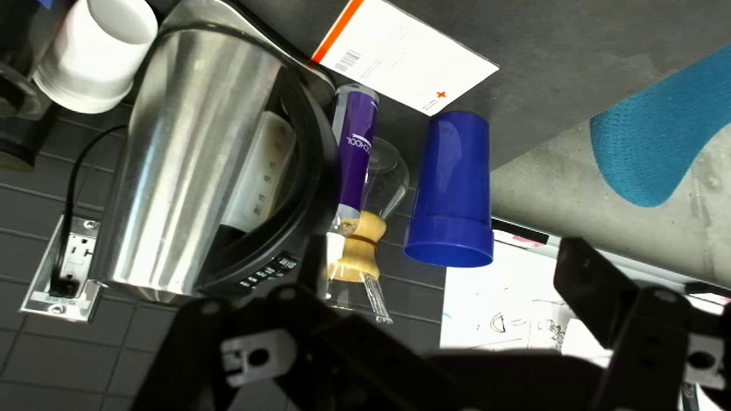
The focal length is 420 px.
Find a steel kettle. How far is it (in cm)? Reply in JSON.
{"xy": [171, 154], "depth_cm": 33.3}
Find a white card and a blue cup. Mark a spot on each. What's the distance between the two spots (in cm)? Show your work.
White card: at (408, 57), depth ≈ 37.6 cm
Blue cup: at (450, 188), depth ≈ 40.4 cm
Offset across the image ≈ 12.4 cm
Depth offset = 40.4 − 37.6 = 2.8 cm
Distance = √(offset across the image² + depth offset²) = √(12.4² + 2.8²) = 12.7 cm
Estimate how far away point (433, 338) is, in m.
0.573
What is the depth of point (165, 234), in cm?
31.5
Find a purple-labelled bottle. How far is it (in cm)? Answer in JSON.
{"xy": [358, 142], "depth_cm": 39.9}
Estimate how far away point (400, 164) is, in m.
0.534
